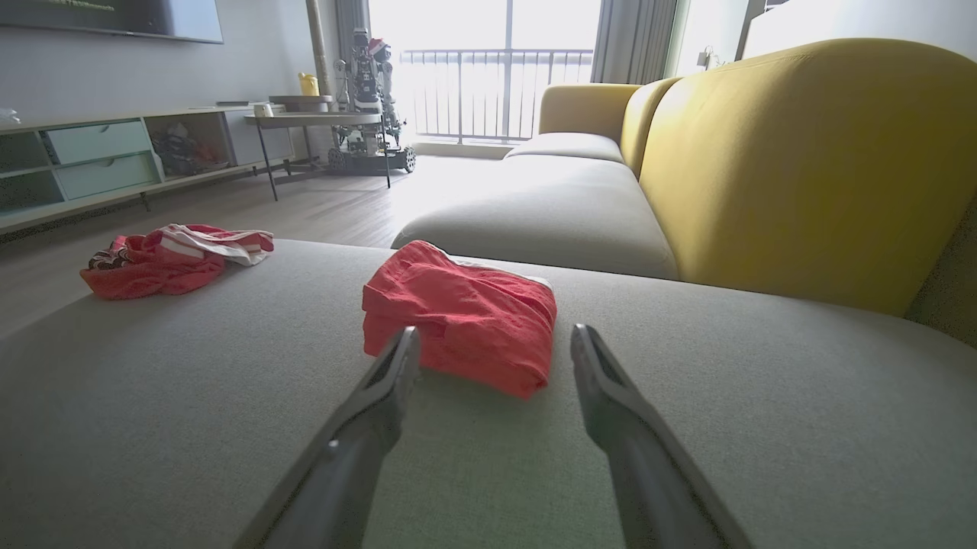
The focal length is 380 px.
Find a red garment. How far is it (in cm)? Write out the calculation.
Location: (479, 309)
Edge pixels: (363, 288), (552, 342)
Size in the image = √((552 - 363)² + (342 - 288)²) = 197 px
Physical size ≈ 15.0 cm
Depth = focal length × physical size / size in the image = 380 × 15.0 / 197 = 28.9 cm
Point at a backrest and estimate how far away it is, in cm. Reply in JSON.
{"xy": [809, 168], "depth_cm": 45.8}
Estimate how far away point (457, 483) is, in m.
0.221
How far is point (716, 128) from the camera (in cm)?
60.1
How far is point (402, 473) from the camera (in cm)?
22.7
